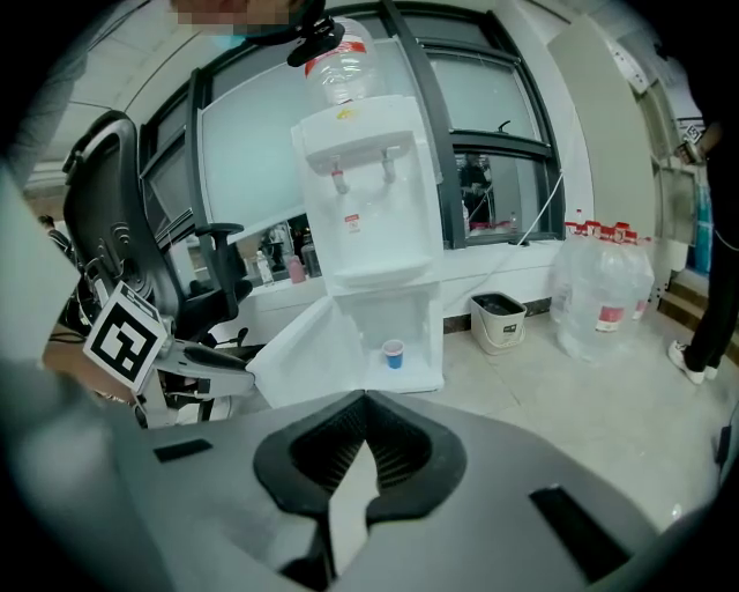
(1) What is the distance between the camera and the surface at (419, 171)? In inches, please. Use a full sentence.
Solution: The range from the camera to the surface at (419, 171) is 12.1 inches.
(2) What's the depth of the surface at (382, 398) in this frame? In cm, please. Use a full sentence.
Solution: The distance from the camera to the surface at (382, 398) is 9.5 centimetres.
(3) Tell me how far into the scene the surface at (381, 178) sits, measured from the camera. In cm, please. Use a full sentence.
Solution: The distance between the lens and the surface at (381, 178) is 34.2 centimetres.
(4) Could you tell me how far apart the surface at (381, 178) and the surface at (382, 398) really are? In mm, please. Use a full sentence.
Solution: The straight-line distance between the surface at (381, 178) and the surface at (382, 398) is 417 millimetres.
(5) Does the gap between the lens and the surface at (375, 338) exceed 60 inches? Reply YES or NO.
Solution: NO.
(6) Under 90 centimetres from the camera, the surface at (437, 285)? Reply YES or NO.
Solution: YES.
